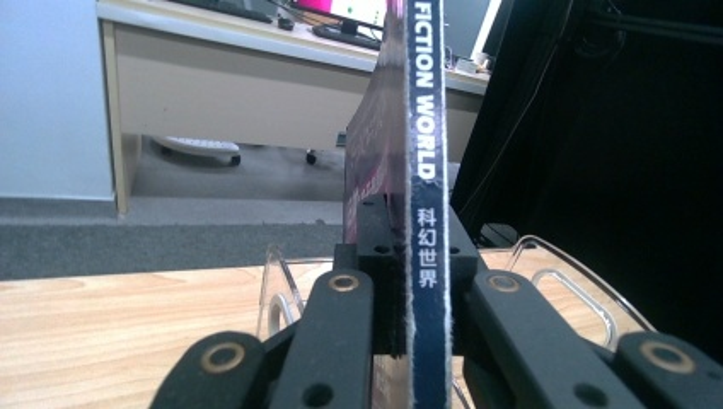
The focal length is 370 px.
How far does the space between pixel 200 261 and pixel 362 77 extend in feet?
2.94

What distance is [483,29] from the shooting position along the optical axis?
1.78 m

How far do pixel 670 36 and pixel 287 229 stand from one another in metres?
1.47

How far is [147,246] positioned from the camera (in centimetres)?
125.7

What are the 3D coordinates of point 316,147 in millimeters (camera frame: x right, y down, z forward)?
(-187, -237, 1527)

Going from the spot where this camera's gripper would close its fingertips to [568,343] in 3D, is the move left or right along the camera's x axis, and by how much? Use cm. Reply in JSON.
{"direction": "right", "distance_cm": 2.2}

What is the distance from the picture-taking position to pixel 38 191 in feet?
4.04

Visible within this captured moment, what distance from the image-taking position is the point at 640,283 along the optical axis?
47.72 inches

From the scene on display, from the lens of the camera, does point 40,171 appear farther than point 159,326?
Yes

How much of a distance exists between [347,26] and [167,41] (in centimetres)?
71.2

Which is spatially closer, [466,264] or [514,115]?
[466,264]

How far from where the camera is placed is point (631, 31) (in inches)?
48.72

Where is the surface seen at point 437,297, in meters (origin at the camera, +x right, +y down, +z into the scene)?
(0.013, 0.017, 0.066)

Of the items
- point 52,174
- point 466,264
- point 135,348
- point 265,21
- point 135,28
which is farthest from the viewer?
point 265,21

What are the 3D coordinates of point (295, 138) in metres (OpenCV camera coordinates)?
(-0.263, -0.263, 1.477)

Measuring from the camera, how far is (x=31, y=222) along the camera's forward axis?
1227mm

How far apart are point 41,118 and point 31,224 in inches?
14.32

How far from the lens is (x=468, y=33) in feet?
5.79

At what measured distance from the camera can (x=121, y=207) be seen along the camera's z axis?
1.35 meters

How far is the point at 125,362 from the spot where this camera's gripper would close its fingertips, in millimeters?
288

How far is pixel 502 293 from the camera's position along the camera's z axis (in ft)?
0.23

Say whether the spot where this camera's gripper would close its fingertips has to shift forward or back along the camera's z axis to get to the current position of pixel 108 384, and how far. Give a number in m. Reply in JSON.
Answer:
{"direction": "forward", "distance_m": 0.158}

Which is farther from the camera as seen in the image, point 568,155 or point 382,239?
point 568,155

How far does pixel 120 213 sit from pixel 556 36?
1.72 metres

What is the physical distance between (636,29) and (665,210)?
0.60 m

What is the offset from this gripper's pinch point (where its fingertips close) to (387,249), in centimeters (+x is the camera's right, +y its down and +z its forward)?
(-0.4, 0.3, -2.8)

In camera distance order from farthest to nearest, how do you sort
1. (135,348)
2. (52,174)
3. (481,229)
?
(481,229), (52,174), (135,348)
